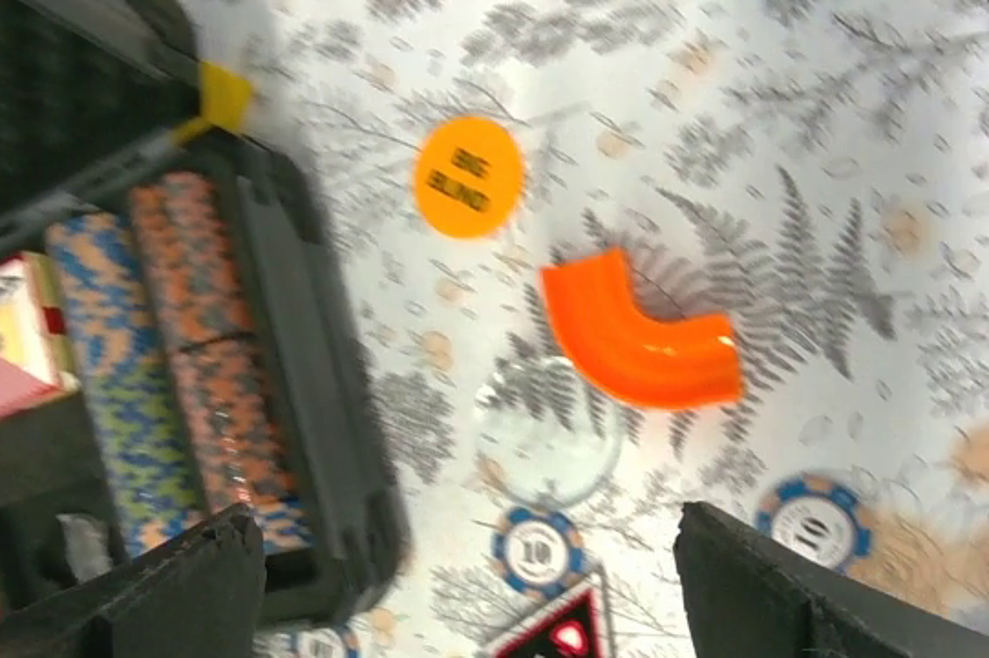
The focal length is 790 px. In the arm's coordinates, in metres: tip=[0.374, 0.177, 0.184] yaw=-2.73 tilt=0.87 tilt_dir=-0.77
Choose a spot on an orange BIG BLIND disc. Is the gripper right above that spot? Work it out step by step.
Orange BIG BLIND disc: at (468, 178)
Going straight down, the gripper lands at: (663, 433)
Error right in the image ≈ -0.079 m
Error up in the image ≈ 0.104 m
Image right, in the arm's axes = (cos(yaw), sin(yaw)) = (cos(-2.73), sin(-2.73)) = (-0.916, -0.400)
Image up, in the arm's axes = (-sin(yaw), cos(yaw)) = (0.400, -0.916)
Move = error right × image right + error up × image up = -0.079 × (-0.916, -0.400) + 0.104 × (0.400, -0.916) = (0.114, -0.064) m
Goal = tip + move = (0.374, 0.177) + (0.114, -0.064) = (0.488, 0.113) m
Distance to move = √(0.114² + (-0.064)²) = 0.131 m
Lined up (within 0.02 m)? 0.131 ≥ 0.02, so no
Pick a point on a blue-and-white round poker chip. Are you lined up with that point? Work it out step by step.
Blue-and-white round poker chip: at (807, 509)
Going straight down, the gripper lands at: (663, 433)
Error right in the image ≈ 0.053 m
Error up in the image ≈ -0.026 m
Image right, in the arm's axes = (cos(yaw), sin(yaw)) = (cos(-2.73), sin(-2.73)) = (-0.916, -0.400)
Image up, in the arm's axes = (-sin(yaw), cos(yaw)) = (0.400, -0.916)
Move = error right × image right + error up × image up = 0.053 × (-0.916, -0.400) + (-0.026) × (0.400, -0.916) = (-0.059, 0.003) m
Goal = tip + move = (0.374, 0.177) + (-0.059, 0.003) = (0.315, 0.180) m
Distance to move = √((-0.059)² + 0.003²) = 0.059 m
Lined up (within 0.02 m)? 0.059 ≥ 0.02, so no
